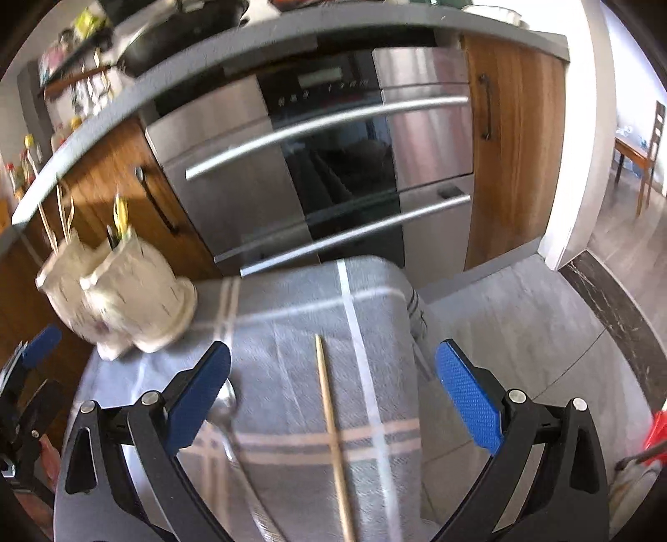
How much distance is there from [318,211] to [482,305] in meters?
0.62

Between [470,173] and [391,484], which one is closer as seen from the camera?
[391,484]

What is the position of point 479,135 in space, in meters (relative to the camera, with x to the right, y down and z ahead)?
(0.319, -0.295, 0.424)

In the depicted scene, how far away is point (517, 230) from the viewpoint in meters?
0.65

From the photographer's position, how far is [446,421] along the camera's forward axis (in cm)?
53.5

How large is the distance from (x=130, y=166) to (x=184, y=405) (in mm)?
449

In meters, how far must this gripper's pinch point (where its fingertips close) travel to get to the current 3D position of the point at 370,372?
0.06

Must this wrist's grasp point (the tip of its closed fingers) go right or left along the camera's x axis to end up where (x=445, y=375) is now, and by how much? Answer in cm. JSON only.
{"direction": "right", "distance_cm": 4.8}

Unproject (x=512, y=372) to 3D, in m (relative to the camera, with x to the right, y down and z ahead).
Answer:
(0.519, 0.284, 0.557)

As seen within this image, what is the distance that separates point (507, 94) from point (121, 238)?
2.349ft

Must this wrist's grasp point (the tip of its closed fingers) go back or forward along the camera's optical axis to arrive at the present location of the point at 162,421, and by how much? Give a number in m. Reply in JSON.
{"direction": "back", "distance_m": 0.074}

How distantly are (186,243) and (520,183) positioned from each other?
0.83 m

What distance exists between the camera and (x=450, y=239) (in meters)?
0.59

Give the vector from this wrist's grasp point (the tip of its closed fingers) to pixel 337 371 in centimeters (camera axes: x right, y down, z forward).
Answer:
(0.4, 3.5, 4.9)

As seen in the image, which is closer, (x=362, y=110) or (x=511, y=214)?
(x=362, y=110)

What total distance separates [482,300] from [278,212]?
0.70 m

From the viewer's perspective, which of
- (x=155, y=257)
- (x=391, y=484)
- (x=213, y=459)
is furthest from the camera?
(x=155, y=257)

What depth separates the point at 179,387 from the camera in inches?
2.80

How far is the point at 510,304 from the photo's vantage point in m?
0.70

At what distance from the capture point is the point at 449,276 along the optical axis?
0.70m

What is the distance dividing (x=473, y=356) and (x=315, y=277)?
620mm

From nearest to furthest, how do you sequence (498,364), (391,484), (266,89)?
(391,484), (266,89), (498,364)

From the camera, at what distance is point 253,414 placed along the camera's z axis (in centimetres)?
16.7

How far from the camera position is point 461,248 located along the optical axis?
62.8cm

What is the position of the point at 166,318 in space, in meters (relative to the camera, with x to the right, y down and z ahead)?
(-0.161, 0.044, 0.214)

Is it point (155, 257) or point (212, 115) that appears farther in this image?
point (212, 115)

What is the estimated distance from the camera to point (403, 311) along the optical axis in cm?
21.3
